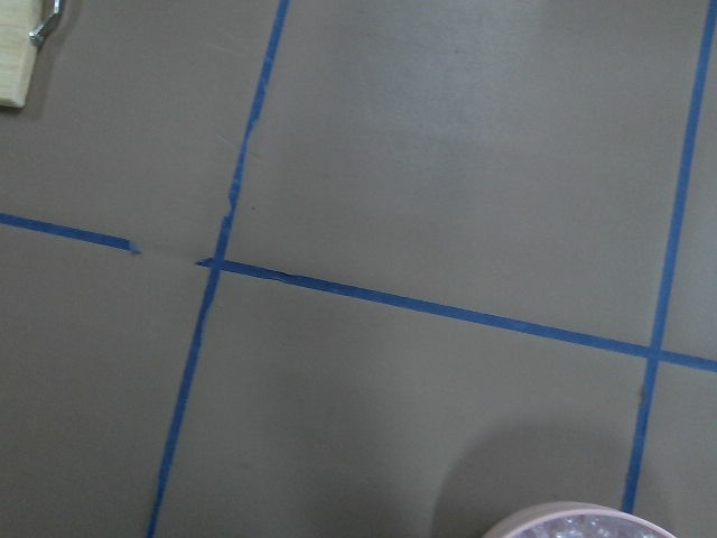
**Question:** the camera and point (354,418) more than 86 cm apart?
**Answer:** No

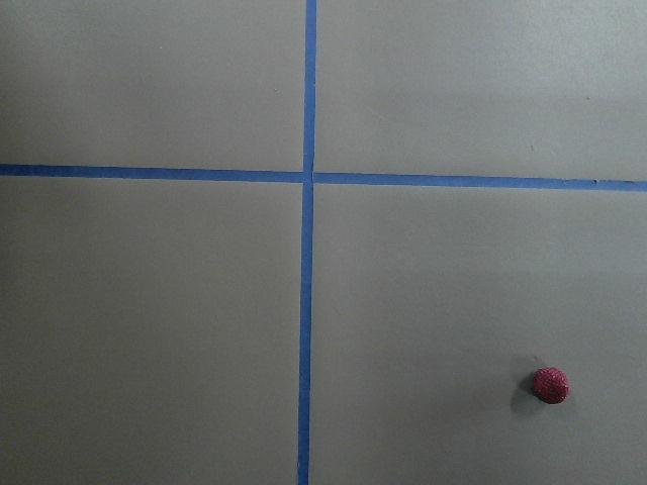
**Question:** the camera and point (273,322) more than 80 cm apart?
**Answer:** No

